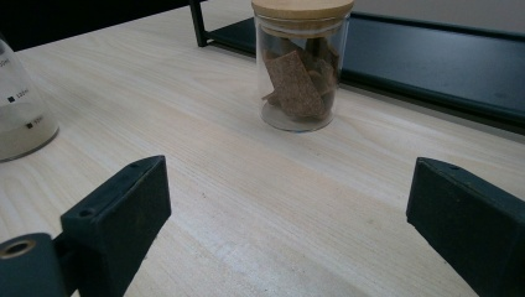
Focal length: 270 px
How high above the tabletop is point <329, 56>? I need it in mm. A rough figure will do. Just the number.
56
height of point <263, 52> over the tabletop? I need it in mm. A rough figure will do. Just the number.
58
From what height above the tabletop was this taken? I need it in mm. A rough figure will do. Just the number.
127
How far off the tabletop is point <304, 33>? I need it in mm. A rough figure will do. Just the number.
73
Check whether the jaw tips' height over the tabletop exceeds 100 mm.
Nope.
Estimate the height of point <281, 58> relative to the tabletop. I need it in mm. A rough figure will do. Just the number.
57
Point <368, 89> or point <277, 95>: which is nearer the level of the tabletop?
point <368, 89>
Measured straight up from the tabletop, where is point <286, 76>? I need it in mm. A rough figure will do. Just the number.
44
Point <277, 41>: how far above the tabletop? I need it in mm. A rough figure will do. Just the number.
67
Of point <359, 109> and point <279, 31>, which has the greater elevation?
point <279, 31>
